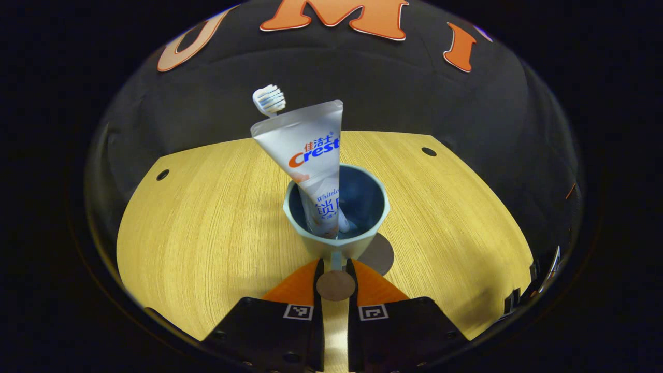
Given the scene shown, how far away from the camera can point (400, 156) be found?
0.401 m

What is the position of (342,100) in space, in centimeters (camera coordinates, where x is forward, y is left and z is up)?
(41.1, -3.3, 29.3)

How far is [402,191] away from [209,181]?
0.414 metres

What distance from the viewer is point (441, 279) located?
17.3 cm

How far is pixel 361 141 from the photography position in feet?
1.458

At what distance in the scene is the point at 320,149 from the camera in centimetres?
8.3

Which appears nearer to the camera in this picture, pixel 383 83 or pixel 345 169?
pixel 345 169

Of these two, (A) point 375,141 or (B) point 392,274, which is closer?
(B) point 392,274

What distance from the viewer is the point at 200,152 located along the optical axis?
0.385 metres

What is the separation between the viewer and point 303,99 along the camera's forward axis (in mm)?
390

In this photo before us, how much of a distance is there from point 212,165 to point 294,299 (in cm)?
41.5

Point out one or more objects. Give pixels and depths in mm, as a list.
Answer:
- coaster (379, 254): 203 mm
- toothpaste (311, 150): 81 mm
- cup (370, 204): 153 mm

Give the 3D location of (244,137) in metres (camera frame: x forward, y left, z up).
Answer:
(0.448, 0.273, 0.188)

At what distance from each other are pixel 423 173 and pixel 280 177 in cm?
32.5

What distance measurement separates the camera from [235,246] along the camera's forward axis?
0.203 metres

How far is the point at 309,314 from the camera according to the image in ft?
0.188

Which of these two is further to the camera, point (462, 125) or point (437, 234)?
point (462, 125)

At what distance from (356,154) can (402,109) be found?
285 mm
